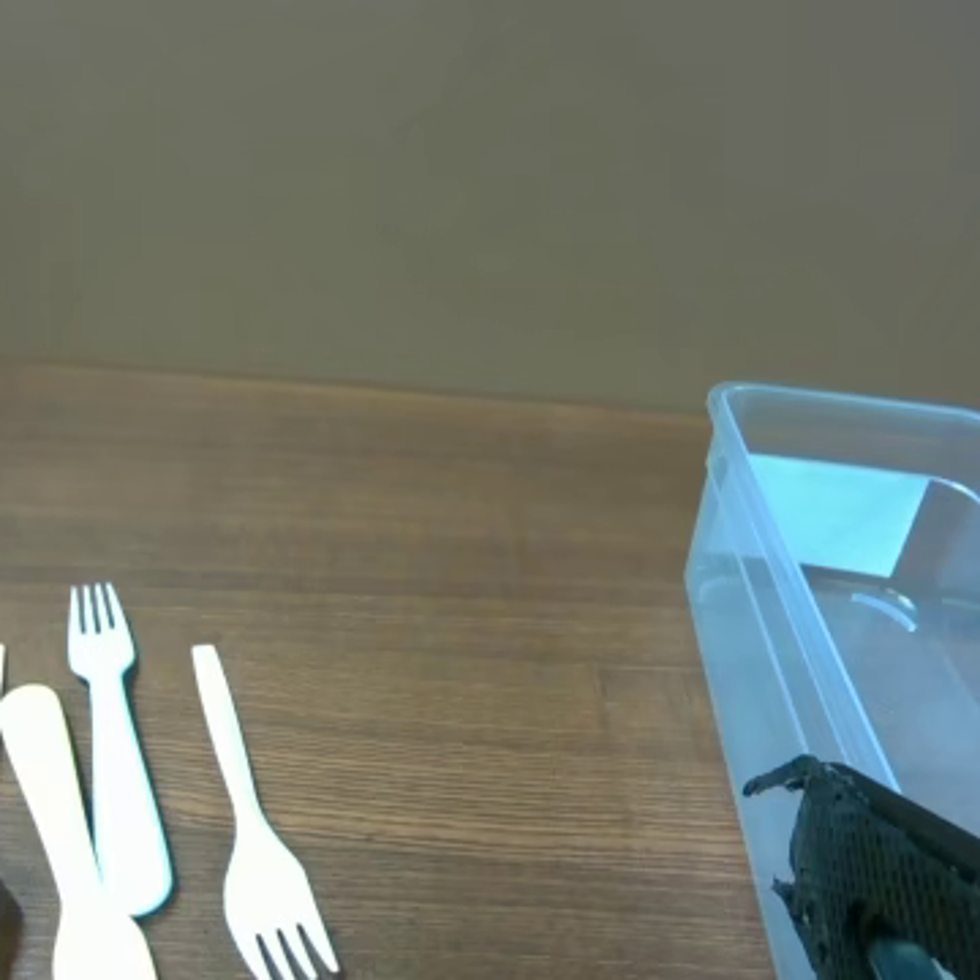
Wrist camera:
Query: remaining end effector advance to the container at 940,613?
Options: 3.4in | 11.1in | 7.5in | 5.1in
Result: 11.1in
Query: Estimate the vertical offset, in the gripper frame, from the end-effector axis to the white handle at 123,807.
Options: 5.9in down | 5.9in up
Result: 5.9in down
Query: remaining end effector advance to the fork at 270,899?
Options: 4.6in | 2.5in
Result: 4.6in
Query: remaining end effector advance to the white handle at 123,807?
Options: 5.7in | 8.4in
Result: 5.7in
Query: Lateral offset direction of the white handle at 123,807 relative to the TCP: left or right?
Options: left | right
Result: left
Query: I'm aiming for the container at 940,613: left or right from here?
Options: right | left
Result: right
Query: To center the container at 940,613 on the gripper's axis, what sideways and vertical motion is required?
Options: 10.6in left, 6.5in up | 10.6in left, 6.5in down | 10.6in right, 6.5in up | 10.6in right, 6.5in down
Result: 10.6in right, 6.5in down
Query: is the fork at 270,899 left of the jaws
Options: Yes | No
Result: Yes
